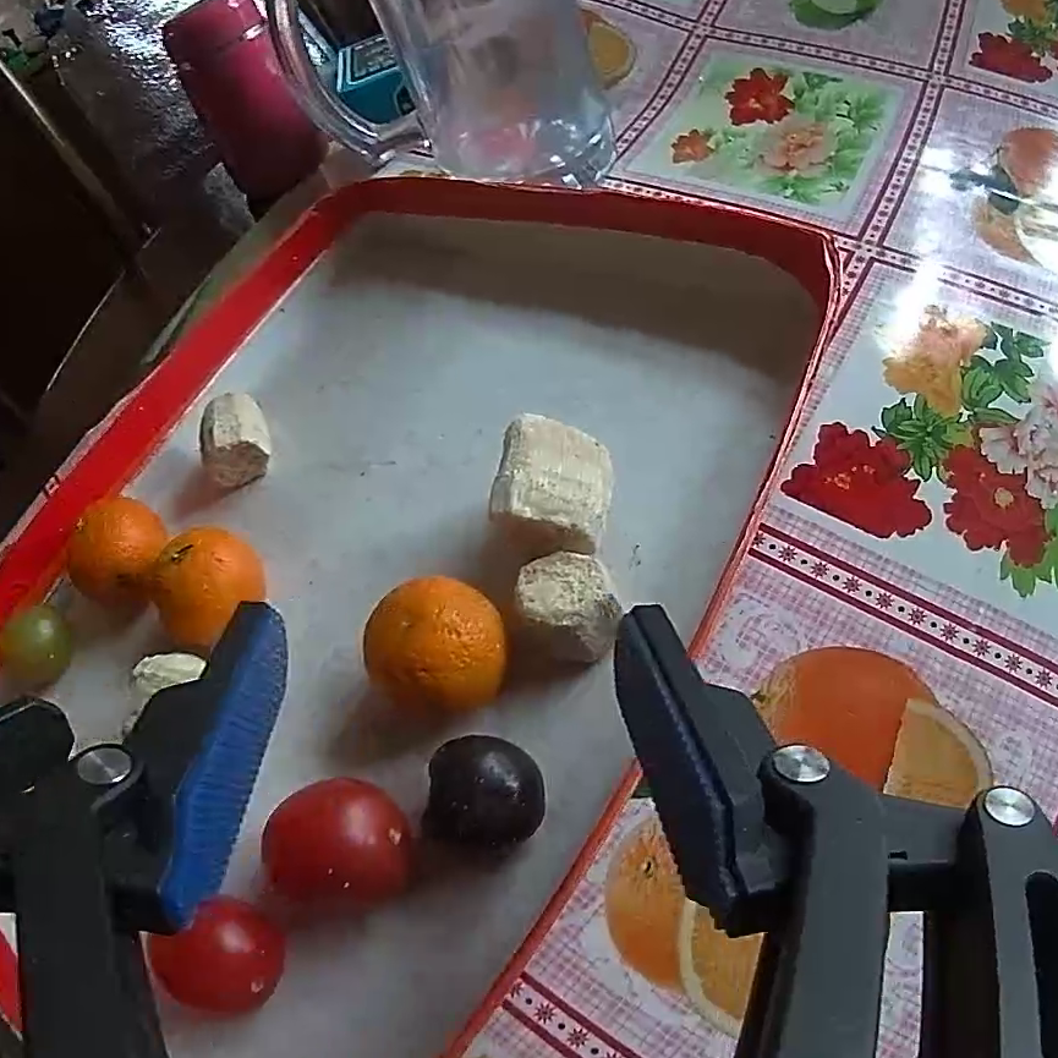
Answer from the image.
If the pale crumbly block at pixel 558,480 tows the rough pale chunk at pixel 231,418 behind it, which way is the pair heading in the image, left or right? Right
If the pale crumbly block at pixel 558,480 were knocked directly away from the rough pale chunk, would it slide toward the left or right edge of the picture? Right
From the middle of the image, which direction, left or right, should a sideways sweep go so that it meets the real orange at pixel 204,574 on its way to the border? Left
